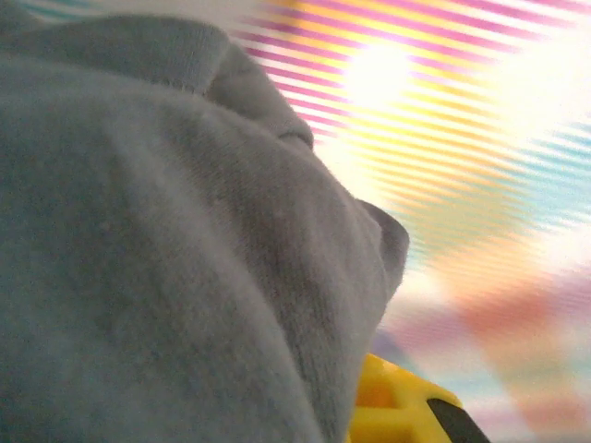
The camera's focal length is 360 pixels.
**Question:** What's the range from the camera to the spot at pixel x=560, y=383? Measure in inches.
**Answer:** approximately 20.0in

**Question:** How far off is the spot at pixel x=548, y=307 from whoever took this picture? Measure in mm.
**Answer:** approximately 384mm

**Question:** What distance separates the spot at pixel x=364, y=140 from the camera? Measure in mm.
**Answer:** approximately 260mm

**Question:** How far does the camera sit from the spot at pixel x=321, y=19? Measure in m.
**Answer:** approximately 0.207m

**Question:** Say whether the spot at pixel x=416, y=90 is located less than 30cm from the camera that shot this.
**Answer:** yes

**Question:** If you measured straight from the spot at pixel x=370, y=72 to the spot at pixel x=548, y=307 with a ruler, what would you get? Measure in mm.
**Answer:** approximately 333mm

